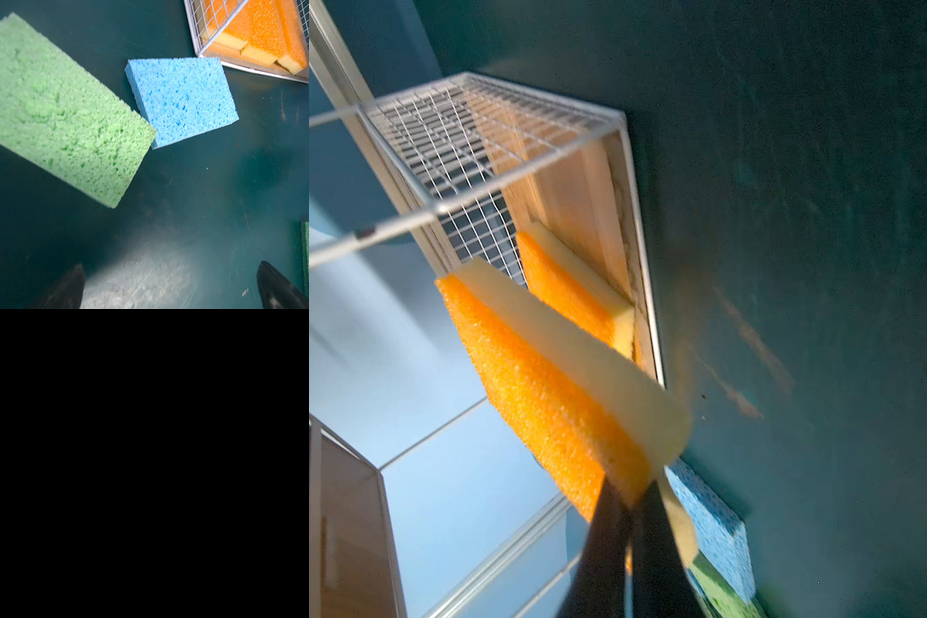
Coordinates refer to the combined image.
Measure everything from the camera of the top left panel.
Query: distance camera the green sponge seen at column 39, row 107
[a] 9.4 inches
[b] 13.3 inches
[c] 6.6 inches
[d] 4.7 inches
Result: d
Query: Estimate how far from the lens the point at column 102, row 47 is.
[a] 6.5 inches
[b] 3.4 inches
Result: a
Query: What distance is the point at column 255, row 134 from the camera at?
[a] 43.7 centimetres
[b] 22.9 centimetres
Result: b
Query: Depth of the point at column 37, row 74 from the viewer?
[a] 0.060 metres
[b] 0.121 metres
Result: b
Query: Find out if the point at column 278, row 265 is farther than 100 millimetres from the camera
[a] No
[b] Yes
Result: b
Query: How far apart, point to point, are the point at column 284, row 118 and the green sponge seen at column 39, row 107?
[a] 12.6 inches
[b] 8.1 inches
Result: a
